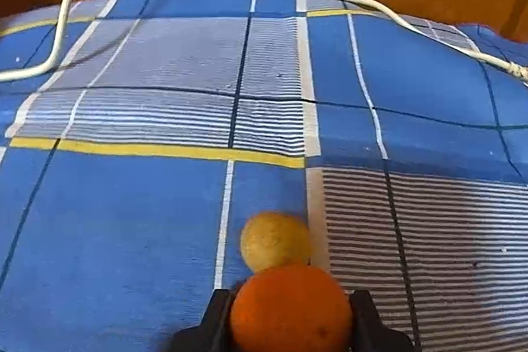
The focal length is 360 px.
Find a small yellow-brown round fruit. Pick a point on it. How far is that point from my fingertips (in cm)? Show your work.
Where the fingertips would meet: pixel (289, 299), depth: about 13.1 cm
Small yellow-brown round fruit: pixel (275, 239), depth: about 12.4 cm
Ahead = object depth - fingertip depth = 12.4 - 13.1 = -0.7 cm
Right of the fingertips: about -0.5 cm
Down from the fingertips: about -2.3 cm
Straight-line distance = sqrt(ahead^2 + right^2 + down^2) = sqrt((-0.7)^2 + (-0.5)^2 + (-2.3)^2) = 2.5 cm
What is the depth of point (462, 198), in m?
0.175
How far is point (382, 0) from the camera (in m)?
0.324
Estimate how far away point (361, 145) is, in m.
0.188
